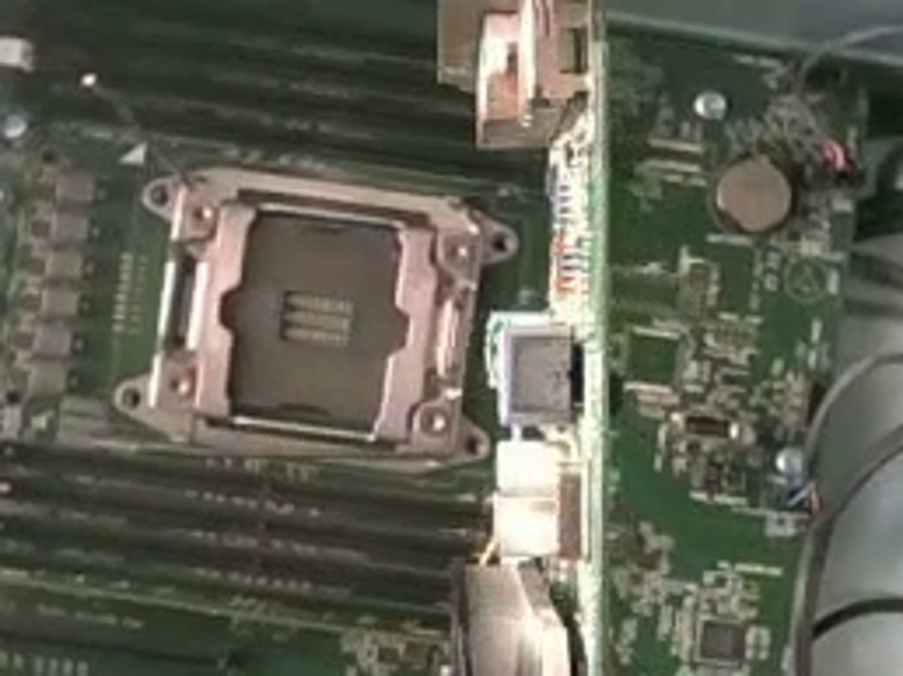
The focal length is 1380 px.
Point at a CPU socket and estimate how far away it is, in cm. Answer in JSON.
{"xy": [313, 295], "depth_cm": 37.6}
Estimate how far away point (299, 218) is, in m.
0.376
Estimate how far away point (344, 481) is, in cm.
37.4
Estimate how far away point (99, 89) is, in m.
0.375
